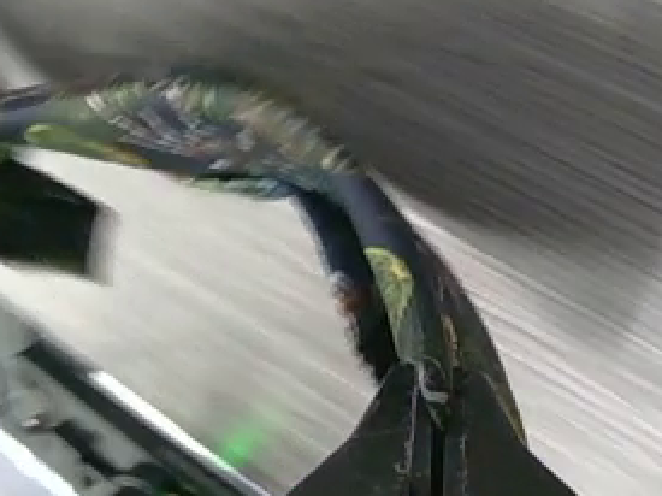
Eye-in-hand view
(1) What is the distance between the camera and the surface at <246, 347>, in millimeters?
Solution: 293 millimeters.
(2) Of the surface at <61, 376> and the surface at <422, 119>, which is a longer way from the camera?
Solution: The surface at <61, 376>.
(3) Say which is more distant from the camera: the surface at <30, 282> or the surface at <566, 133>.
Solution: The surface at <30, 282>.
